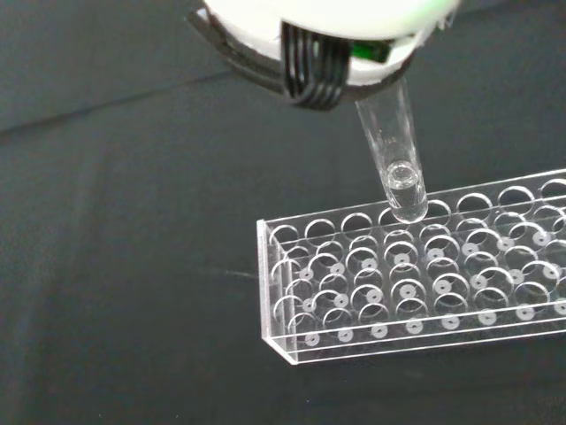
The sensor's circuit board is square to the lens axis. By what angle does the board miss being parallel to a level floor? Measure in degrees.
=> 31°
